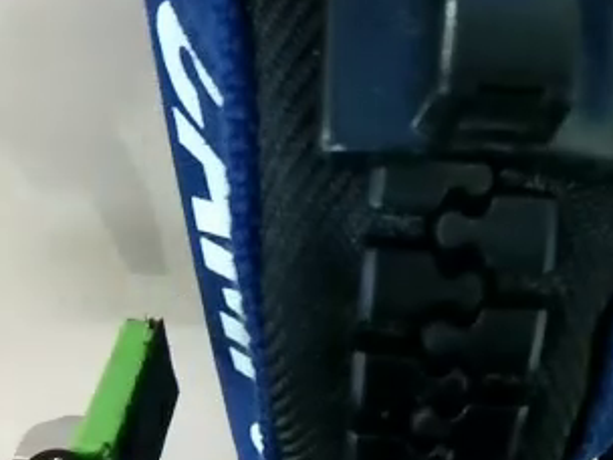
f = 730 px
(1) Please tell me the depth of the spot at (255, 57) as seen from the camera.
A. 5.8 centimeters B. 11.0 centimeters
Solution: A
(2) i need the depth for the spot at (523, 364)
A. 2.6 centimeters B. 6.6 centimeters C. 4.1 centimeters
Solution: B
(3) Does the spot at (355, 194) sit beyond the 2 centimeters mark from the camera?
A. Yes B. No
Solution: A
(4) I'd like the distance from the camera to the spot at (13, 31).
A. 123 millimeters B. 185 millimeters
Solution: A
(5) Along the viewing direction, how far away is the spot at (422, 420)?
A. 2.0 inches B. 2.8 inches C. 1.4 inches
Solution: B
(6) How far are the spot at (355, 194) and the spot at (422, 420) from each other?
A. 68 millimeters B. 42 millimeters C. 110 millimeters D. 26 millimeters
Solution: D
